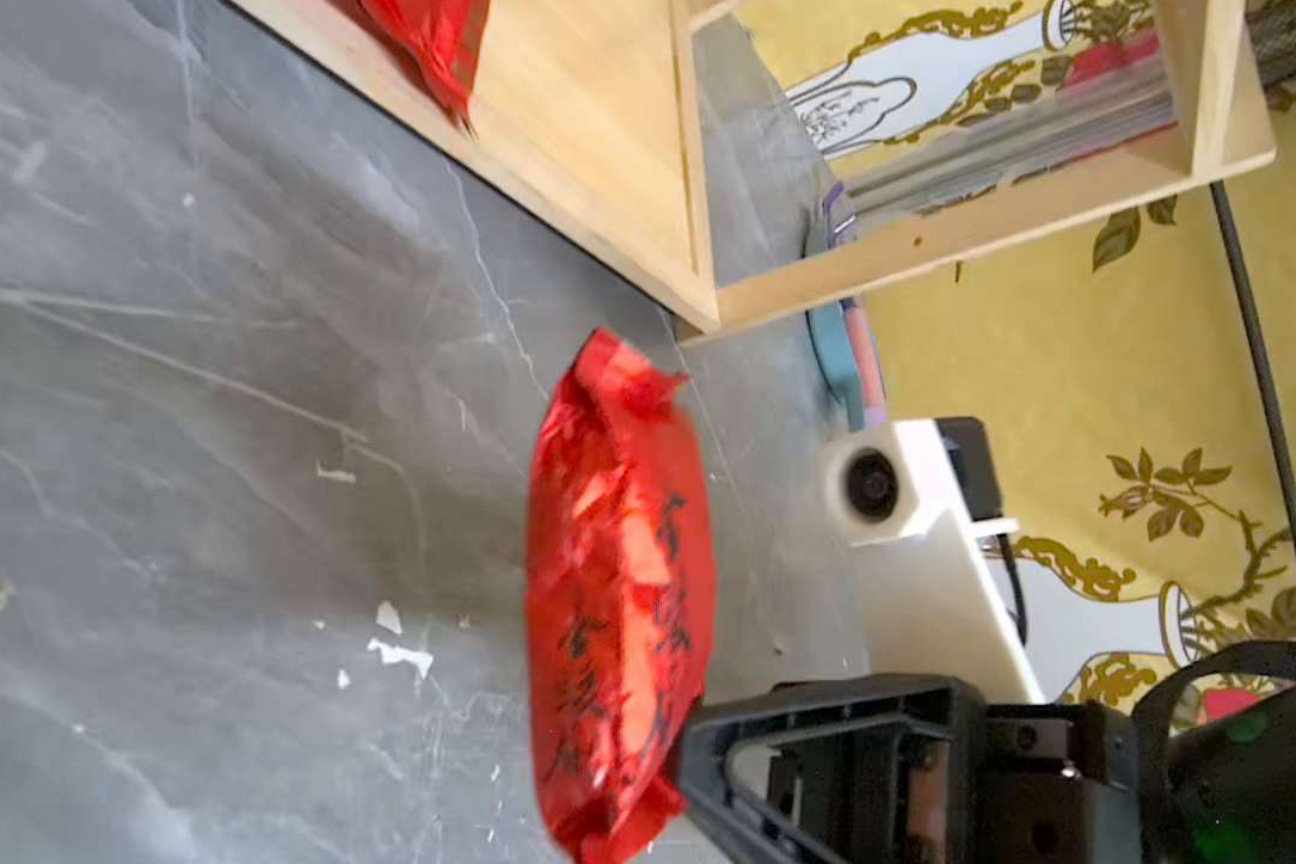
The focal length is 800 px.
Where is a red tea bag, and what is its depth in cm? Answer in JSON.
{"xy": [615, 504], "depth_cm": 14.2}
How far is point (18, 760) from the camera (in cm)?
14.4
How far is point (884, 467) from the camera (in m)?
0.245
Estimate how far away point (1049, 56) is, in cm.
69.3
